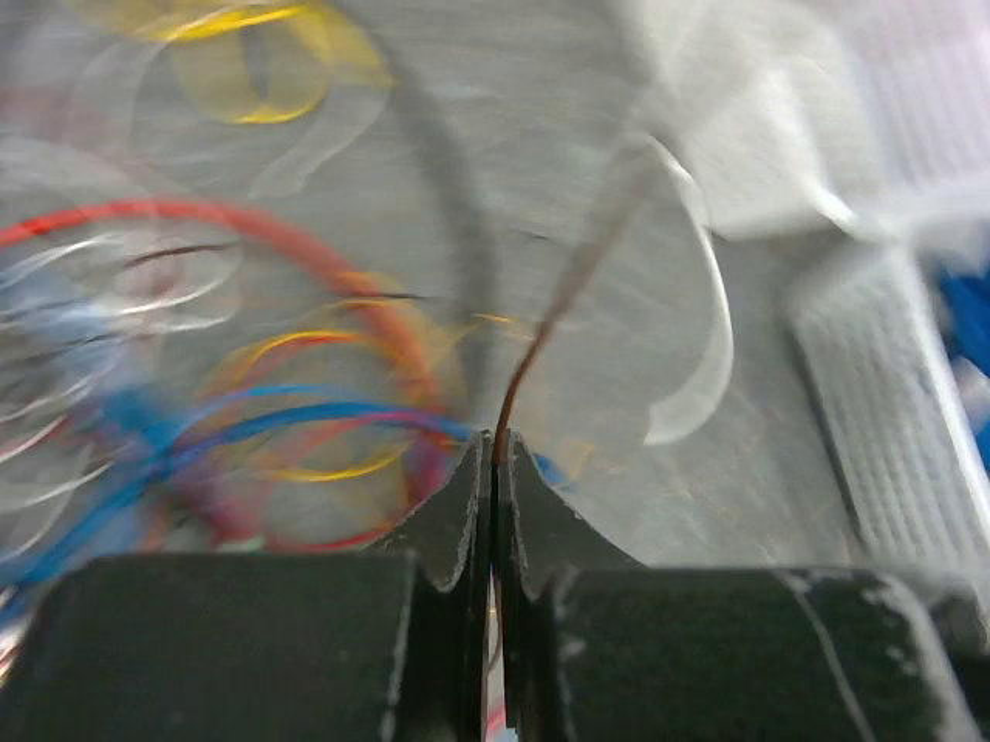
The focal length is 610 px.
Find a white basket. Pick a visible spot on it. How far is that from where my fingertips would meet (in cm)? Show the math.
Where the fingertips would meet: at (497, 449), depth ~ 14.9 cm
White basket: at (860, 313), depth ~ 37.5 cm
Forward = object depth - fingertip depth = 37.5 - 14.9 = 22.6 cm
Right of the fingertips ~ 22.5 cm
Down from the fingertips ~ -5.6 cm
Distance = sqrt(forward**2 + right**2 + down**2) = sqrt(22.6**2 + 22.5**2 + (-5.6)**2) = 32.4 cm
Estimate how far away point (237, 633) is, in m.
0.031
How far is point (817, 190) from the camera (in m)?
0.324
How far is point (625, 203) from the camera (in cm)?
40.0
